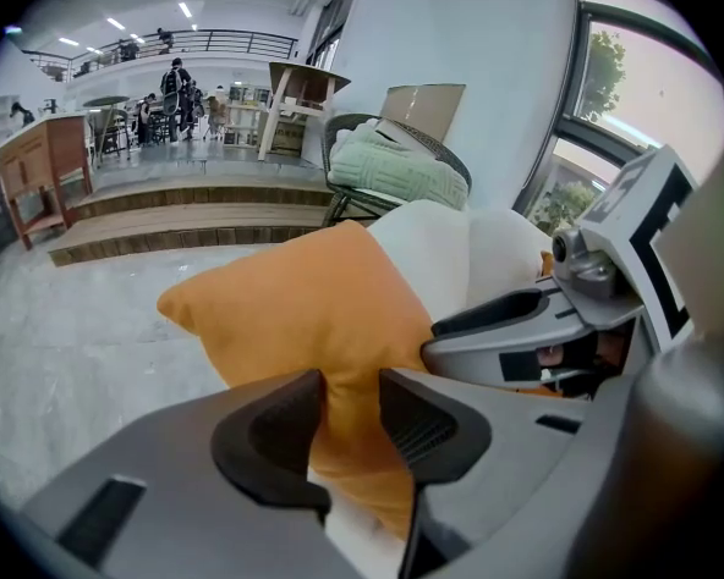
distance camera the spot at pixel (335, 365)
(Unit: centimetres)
10.1 cm

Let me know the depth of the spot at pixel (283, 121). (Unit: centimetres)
158.6 cm

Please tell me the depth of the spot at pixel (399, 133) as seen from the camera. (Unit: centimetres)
47.3 cm

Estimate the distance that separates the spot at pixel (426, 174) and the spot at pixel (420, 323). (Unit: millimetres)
426 mm

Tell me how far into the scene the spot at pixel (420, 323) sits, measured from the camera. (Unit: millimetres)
126 mm

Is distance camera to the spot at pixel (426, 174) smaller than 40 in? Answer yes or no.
Yes

